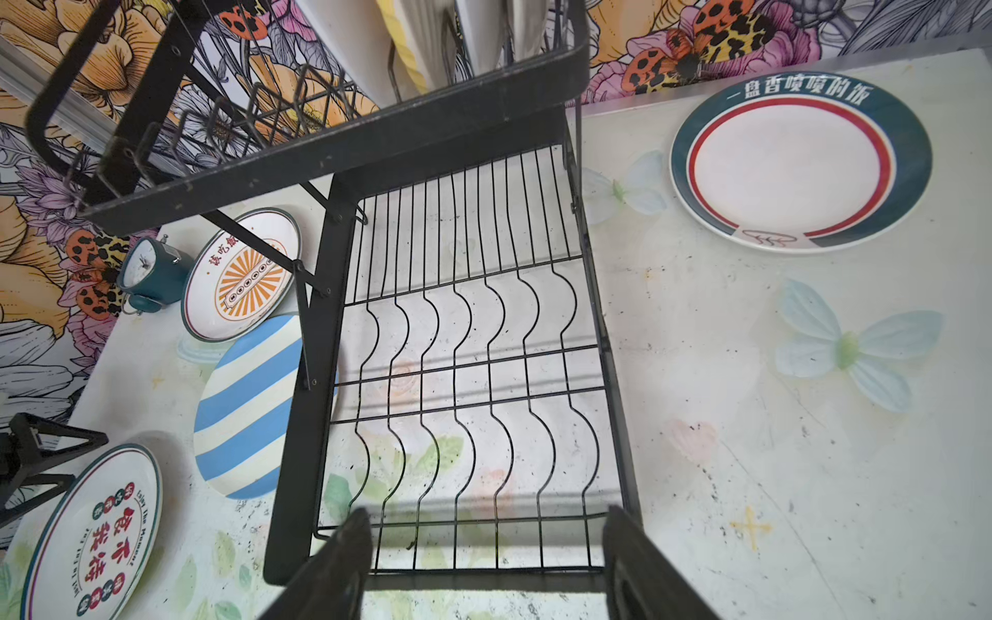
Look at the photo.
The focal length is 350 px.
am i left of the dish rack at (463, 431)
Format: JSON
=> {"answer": false}
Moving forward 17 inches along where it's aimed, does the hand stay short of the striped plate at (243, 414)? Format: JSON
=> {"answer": false}
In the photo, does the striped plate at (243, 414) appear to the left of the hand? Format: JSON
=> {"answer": true}
